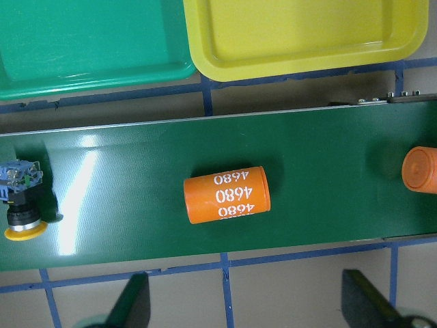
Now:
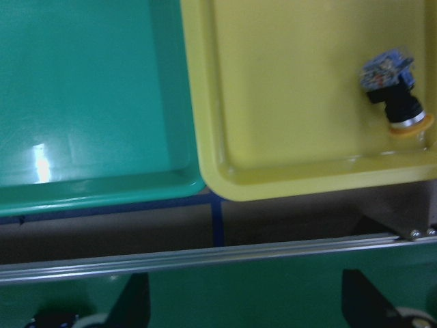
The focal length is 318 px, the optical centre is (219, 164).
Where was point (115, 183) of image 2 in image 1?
[125, 71]
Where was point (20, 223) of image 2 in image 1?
[56, 107]
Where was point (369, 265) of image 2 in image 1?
[323, 123]
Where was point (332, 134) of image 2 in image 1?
[301, 29]
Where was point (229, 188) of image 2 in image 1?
[213, 70]
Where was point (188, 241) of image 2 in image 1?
hidden
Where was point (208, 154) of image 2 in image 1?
[196, 42]
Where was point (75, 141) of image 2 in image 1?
[94, 39]
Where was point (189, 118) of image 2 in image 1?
[182, 17]
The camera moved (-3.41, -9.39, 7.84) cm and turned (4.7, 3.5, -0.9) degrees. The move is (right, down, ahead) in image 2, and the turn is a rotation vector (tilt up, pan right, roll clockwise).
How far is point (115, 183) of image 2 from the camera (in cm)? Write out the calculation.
In image 1: (125, 71)
Lens distortion: small
Corrected for the turn = (125, 71) rotated by (-4.7, -3.5, 0.9) degrees = (107, 96)
Shift in y = 96 - 183 = -87 px
Pixels from centre = 96 - 164 = -68 px
Depth = (focal length · move down - pixels from centre · move ahead) / shift = (318 · (-9.39) - (-68) · 7.84) / (-87) = (-2986.02 - (-533.12)) / (-87) = -2452.9 / (-87) = 28.2 cm
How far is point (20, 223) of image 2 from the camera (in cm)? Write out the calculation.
In image 1: (56, 107)
Lens distortion: small
Corrected for the turn = (56, 107) rotated by (-4.7, -3.5, 0.9) degrees = (34, 129)
Shift in y = 129 - 223 = -94 px
Pixels from centre = 129 - 164 = -35 px
Depth = (focal length · move down - pixels from centre · move ahead) / shift = (318 · (-9.39) - (-35) · 7.84) / (-94) = (-2986.02 - (-274.4)) / (-94) = -2711.62 / (-94) = 28.8 cm
